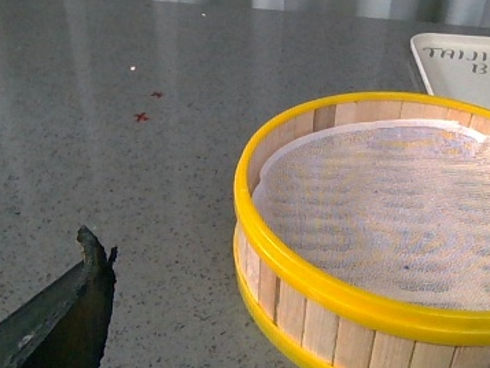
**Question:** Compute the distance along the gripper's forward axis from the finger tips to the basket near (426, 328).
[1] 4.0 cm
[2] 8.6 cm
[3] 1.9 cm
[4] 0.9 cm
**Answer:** 2

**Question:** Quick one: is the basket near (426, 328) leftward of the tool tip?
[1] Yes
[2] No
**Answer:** 2

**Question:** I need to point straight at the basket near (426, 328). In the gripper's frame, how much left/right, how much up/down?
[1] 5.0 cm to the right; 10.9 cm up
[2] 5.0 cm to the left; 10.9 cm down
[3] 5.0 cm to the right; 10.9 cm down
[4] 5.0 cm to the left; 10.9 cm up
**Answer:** 3

